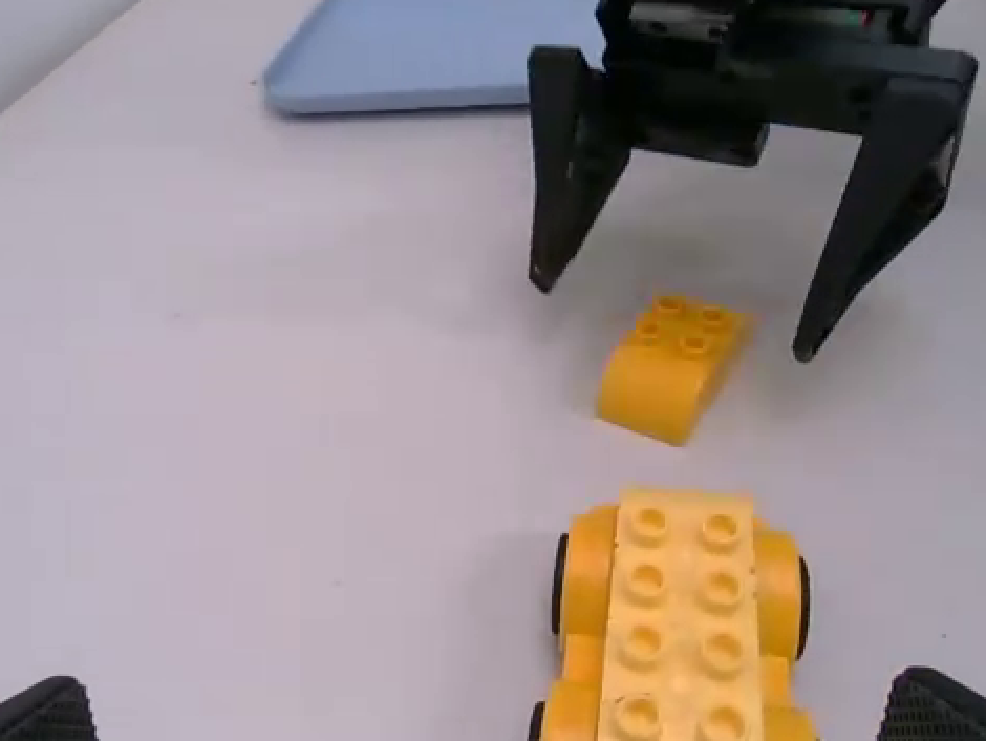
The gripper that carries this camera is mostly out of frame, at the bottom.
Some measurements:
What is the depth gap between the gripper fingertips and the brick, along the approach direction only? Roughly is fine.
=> 17 cm
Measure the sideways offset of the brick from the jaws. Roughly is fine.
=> 6 cm right
